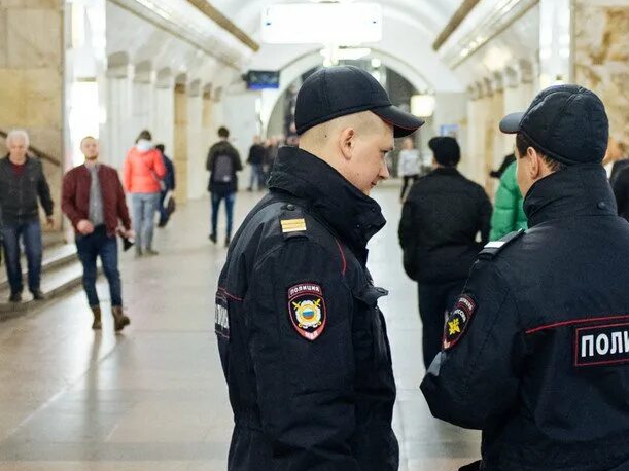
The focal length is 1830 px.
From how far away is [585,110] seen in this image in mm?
3625

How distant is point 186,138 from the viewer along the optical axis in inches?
1749

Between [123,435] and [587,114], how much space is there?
6076mm

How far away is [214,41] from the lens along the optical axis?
4293 centimetres

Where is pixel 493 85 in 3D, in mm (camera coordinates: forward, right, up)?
(41002, 4003, 3358)

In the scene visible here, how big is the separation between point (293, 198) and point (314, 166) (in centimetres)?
7

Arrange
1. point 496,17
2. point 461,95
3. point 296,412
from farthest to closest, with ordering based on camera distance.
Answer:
1. point 461,95
2. point 496,17
3. point 296,412

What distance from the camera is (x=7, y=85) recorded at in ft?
72.4

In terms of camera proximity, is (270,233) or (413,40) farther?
(413,40)

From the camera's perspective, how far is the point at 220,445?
901cm

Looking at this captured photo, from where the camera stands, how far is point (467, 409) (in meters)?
3.51

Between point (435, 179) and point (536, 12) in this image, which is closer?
point (435, 179)

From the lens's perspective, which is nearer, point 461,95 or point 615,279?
point 615,279

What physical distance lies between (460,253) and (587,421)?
6.30 m

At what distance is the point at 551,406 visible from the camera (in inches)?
138

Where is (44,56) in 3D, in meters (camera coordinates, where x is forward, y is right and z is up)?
(22.00, -3.15, 2.10)

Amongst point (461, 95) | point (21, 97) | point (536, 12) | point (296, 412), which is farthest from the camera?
point (461, 95)

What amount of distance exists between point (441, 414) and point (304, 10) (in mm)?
26585

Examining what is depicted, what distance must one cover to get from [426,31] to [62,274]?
37861mm

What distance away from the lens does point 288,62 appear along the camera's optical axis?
60.7m

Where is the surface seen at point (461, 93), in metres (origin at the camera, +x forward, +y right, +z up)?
(58.71, 4.71, 4.57)

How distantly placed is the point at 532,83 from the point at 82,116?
1013cm

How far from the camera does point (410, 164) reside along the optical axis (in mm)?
44796
